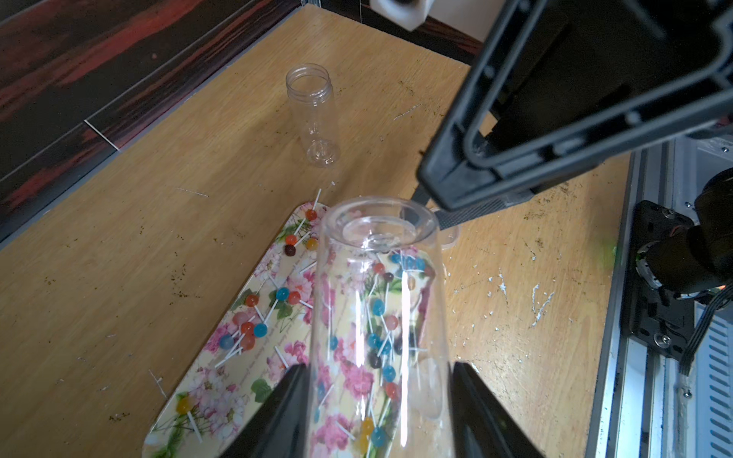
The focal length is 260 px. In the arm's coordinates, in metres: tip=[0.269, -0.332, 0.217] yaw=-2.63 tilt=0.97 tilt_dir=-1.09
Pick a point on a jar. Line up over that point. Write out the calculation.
Jar: at (306, 80)
Spot straight below the gripper: (376, 377)
Error right in the image ≈ -0.078 m
Error up in the image ≈ 0.294 m
Image right, in the arm's axes = (cos(yaw), sin(yaw)) = (cos(-2.63), sin(-2.63)) = (-0.872, -0.490)
Image up, in the arm's axes = (-sin(yaw), cos(yaw)) = (0.490, -0.872)
Move = error right × image right + error up × image up = -0.078 × (-0.872, -0.490) + 0.294 × (0.490, -0.872) = (0.212, -0.218) m
Goal = tip + move = (0.269, -0.332) + (0.212, -0.218) = (0.481, -0.550) m
Length of the move = √(0.212² + (-0.218)²) = 0.304 m
Lined up before the move (within 0.02 m)? 0.304 ≥ 0.02, so no
